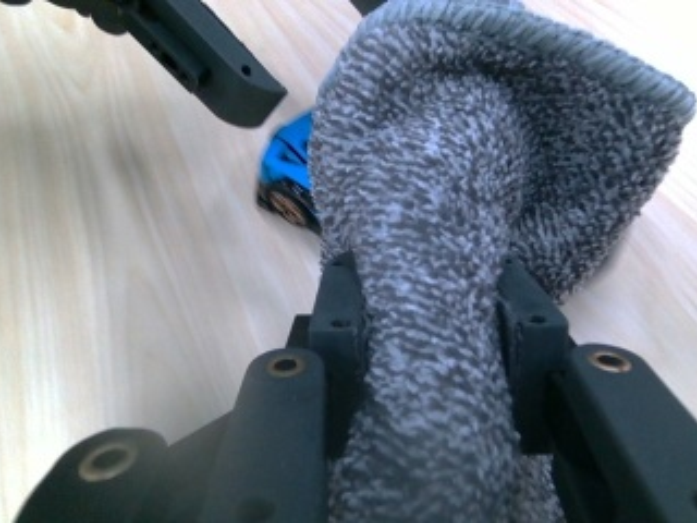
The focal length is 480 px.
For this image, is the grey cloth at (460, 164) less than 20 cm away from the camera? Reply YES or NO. YES
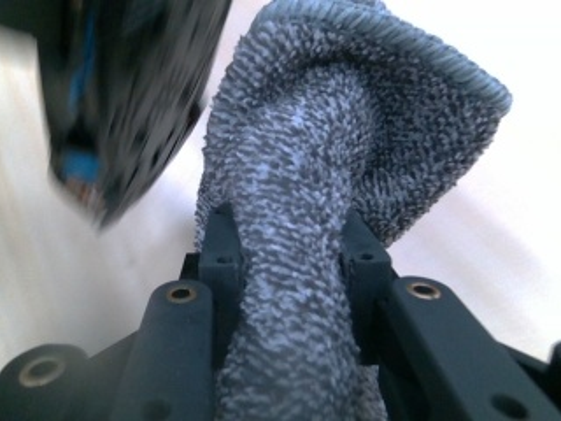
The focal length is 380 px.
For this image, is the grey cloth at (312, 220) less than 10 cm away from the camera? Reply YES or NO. YES
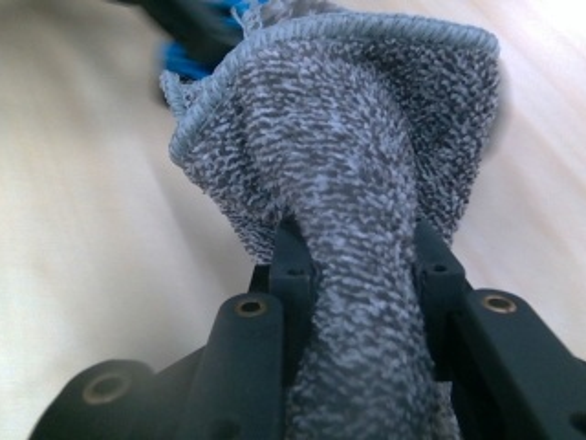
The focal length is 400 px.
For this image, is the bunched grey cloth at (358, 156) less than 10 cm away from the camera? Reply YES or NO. YES
